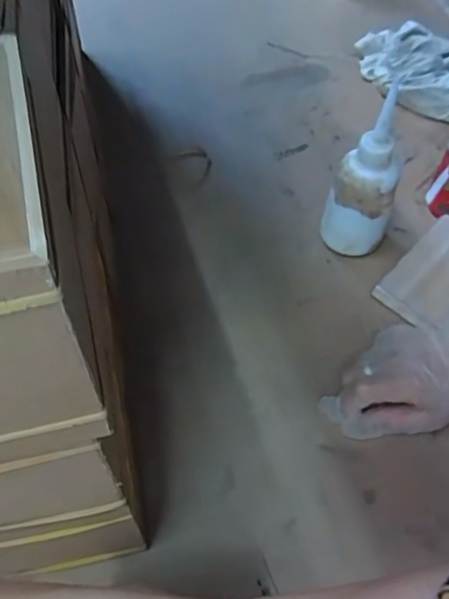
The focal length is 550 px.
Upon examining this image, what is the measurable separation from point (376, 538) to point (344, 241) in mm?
284

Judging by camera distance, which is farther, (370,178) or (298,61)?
(298,61)

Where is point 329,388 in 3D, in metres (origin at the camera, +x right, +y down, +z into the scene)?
(0.094, 0.082, 0.493)

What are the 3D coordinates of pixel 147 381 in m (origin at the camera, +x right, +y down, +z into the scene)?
(-0.072, 0.077, 0.495)

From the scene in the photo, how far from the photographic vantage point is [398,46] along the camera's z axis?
714 mm

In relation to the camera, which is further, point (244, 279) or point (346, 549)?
point (244, 279)

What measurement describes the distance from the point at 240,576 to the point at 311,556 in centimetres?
5.5

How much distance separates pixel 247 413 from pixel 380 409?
0.114 metres

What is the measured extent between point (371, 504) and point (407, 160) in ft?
1.354

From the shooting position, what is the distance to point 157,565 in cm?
38.3

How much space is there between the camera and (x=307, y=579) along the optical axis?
1.234ft

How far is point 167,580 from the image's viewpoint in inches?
14.76

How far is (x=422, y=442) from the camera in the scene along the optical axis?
0.451 metres

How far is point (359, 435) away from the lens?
1.472 ft

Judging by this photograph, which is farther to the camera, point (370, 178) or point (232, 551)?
point (370, 178)

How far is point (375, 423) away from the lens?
0.448m

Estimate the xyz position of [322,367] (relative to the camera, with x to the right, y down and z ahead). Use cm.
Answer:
(9.0, 6.5, 50.6)

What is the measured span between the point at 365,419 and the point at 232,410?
0.115 metres

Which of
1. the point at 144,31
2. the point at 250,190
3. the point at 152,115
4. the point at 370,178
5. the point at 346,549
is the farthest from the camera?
the point at 144,31

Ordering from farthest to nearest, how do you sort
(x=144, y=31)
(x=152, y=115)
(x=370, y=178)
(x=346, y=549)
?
(x=144, y=31), (x=152, y=115), (x=370, y=178), (x=346, y=549)

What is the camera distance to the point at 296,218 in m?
0.607

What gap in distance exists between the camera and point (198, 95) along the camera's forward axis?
74.7 cm

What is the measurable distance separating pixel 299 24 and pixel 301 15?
0.027m
